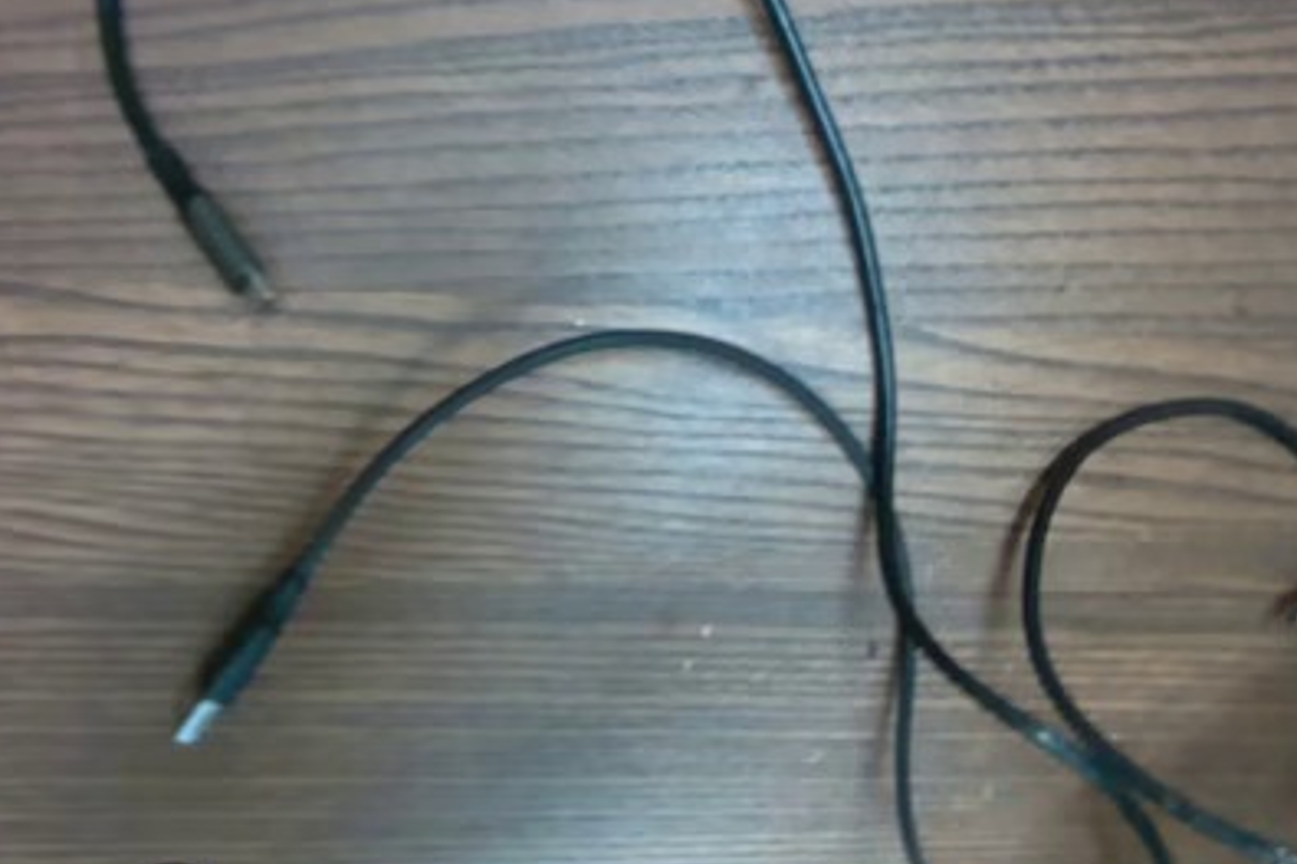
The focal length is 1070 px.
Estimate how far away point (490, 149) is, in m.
0.26
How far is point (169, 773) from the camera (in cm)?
27.1
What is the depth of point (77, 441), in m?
0.26
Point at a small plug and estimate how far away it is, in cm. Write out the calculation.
Position in the image: (241, 652)
Endpoints: (183, 745), (292, 570)
Span in the image = √((292 − 183)² + (745 − 570)²) = 206 px
Real span ≈ 5.0 cm
Distance = focal length × real span / span in the image = 1070 × 5.0 / 206 = 26.0 cm
